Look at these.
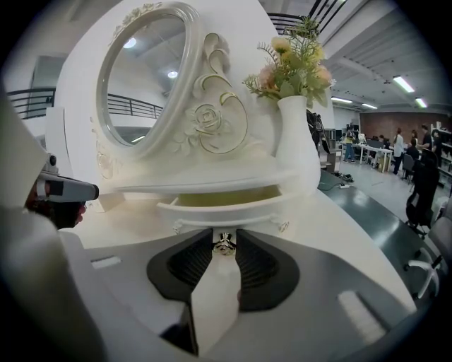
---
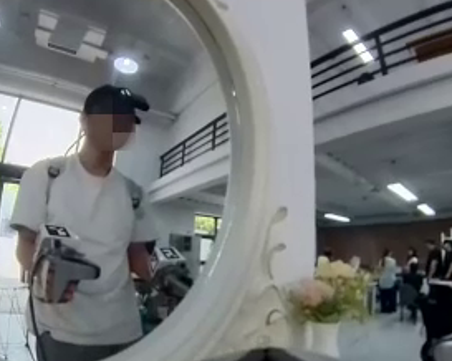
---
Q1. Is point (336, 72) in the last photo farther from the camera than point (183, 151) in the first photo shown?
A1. Yep.

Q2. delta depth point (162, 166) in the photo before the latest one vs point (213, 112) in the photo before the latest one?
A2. 0.073 m.

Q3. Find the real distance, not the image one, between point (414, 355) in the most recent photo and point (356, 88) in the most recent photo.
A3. 3.698 m.

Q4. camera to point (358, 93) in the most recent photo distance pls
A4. 2.726 m.

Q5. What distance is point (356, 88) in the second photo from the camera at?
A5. 2.765 m.

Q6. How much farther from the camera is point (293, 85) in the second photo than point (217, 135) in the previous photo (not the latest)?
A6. 0.433 m.

